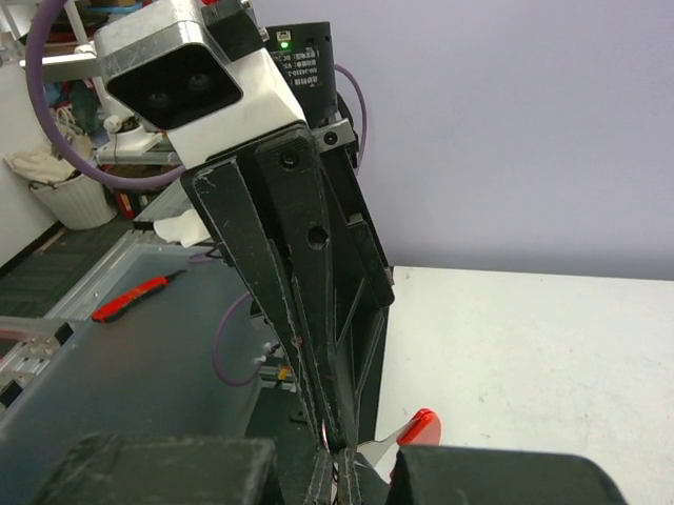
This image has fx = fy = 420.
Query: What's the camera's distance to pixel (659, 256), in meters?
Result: about 0.745 meters
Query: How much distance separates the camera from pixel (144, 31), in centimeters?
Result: about 14.0 centimeters
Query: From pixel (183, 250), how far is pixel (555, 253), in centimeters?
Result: about 72.7 centimeters
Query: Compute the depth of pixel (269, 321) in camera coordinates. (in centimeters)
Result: about 14.8 centimeters
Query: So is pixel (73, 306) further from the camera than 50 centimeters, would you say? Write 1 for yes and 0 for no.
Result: 1
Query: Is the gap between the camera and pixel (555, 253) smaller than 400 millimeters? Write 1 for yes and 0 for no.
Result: 0
